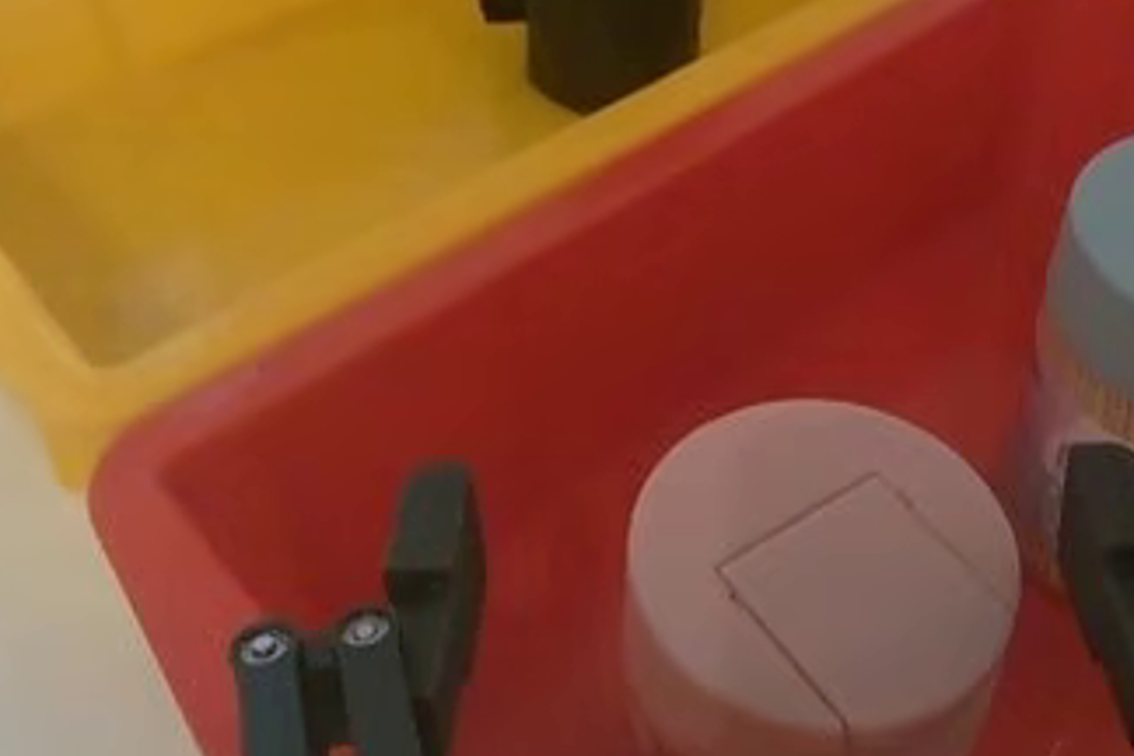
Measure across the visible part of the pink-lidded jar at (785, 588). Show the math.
True size: about 4.6 cm
Edges: (624, 588), (1020, 588)
Size in the image = 1020 - 624 = 396 px
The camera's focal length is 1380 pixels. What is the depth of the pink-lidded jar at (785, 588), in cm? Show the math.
Depth = focal length * true size / size in the image = 1380 * 4.6 / 396 = 16.0 cm
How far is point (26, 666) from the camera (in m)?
0.243
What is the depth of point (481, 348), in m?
0.229
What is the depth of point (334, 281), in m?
0.219
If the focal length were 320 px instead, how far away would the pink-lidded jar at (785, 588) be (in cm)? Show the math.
Depth = focal length * true size / size in the image = 320 * 4.6 / 396 = 3.7 cm
